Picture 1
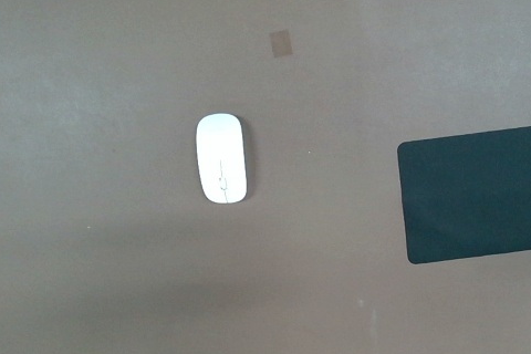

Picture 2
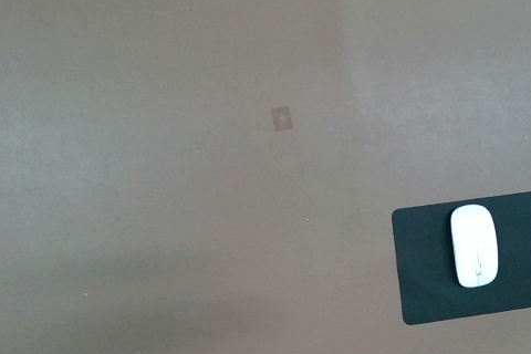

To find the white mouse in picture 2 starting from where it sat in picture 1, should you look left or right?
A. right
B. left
A. right
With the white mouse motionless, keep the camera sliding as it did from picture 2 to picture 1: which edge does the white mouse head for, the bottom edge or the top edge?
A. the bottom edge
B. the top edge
B. the top edge
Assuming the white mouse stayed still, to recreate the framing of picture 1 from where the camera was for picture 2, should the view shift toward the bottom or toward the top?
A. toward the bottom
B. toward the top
A. toward the bottom
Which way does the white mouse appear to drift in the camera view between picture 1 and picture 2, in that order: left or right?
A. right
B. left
A. right
